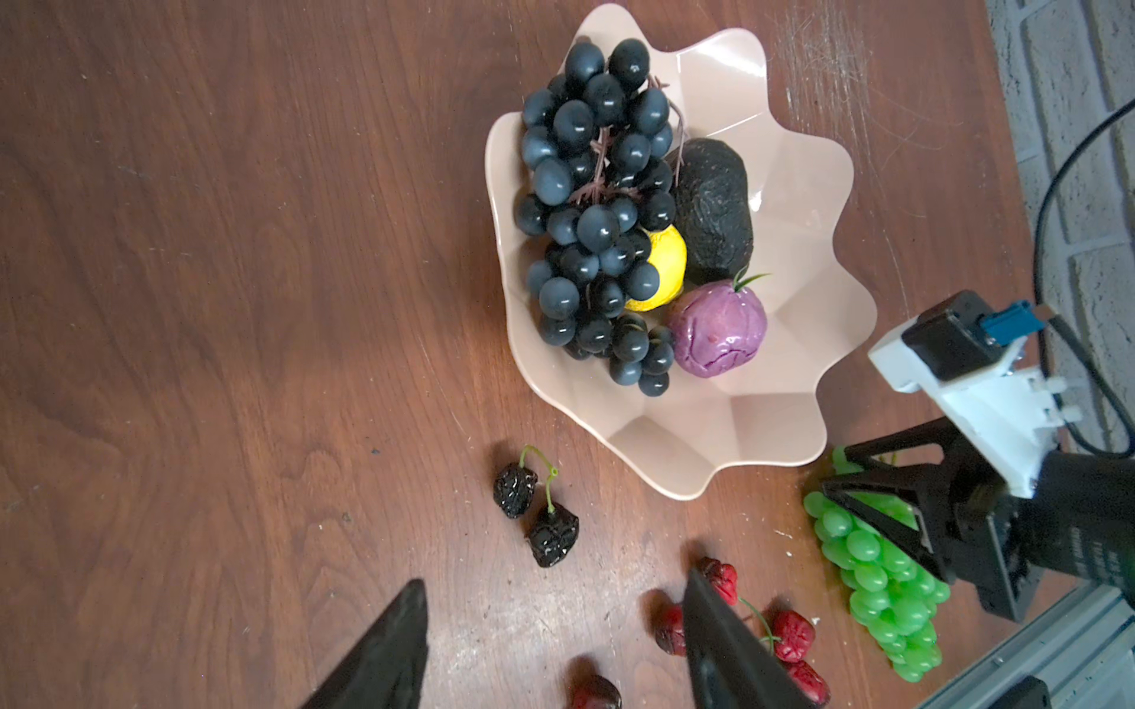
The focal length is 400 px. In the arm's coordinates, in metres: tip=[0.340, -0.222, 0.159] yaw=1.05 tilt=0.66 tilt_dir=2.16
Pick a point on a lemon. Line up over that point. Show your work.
Lemon: at (668, 244)
Going straight down, the gripper lands at: (472, 492)
Gap right in the picture ≈ 0.095 m
Gap up in the picture ≈ 0.127 m
Picture right, in the arm's axes = (cos(yaw), sin(yaw)) = (cos(1.05), sin(1.05)) = (0.498, 0.867)
Picture up, in the arm's axes = (-sin(yaw), cos(yaw)) = (-0.867, 0.498)
Move = gap right * picture right + gap up * picture up = 0.095 * (0.498, 0.867) + 0.127 * (-0.867, 0.498) = (-0.063, 0.146) m
Goal = tip + move = (0.340, -0.222) + (-0.063, 0.146) = (0.277, -0.076) m
Length of the move = sqrt((-0.063)^2 + 0.146^2) = 0.159 m
Lined up before the move (within 0.02 m)? 0.159 >= 0.02, so no
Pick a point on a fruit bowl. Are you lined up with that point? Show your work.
Fruit bowl: at (742, 417)
Going straight down, the gripper lands at: (472, 492)
Gap right in the picture ≈ 0.158 m
Gap up in the picture ≈ 0.039 m
Picture right, in the arm's axes = (cos(yaw), sin(yaw)) = (cos(1.05), sin(1.05)) = (0.498, 0.867)
Picture up, in the arm's axes = (-sin(yaw), cos(yaw)) = (-0.867, 0.498)
Move = gap right * picture right + gap up * picture up = 0.158 * (0.498, 0.867) + 0.039 * (-0.867, 0.498) = (0.045, 0.156) m
Goal = tip + move = (0.340, -0.222) + (0.045, 0.156) = (0.385, -0.066) m
Length of the move = sqrt(0.045^2 + 0.156^2) = 0.162 m
Lined up (within 0.02 m)? 0.162 >= 0.02, so no
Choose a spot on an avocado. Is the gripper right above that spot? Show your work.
Avocado: at (711, 190)
Going straight down, the gripper lands at: (472, 492)
Gap right in the picture ≈ 0.124 m
Gap up in the picture ≈ 0.161 m
Picture right, in the arm's axes = (cos(yaw), sin(yaw)) = (cos(1.05), sin(1.05)) = (0.498, 0.867)
Picture up, in the arm's axes = (-sin(yaw), cos(yaw)) = (-0.867, 0.498)
Move = gap right * picture right + gap up * picture up = 0.124 * (0.498, 0.867) + 0.161 * (-0.867, 0.498) = (-0.078, 0.188) m
Goal = tip + move = (0.340, -0.222) + (-0.078, 0.188) = (0.262, -0.034) m
Length of the move = sqrt((-0.078)^2 + 0.188^2) = 0.204 m
Lined up (within 0.02 m)? 0.204 >= 0.02, so no
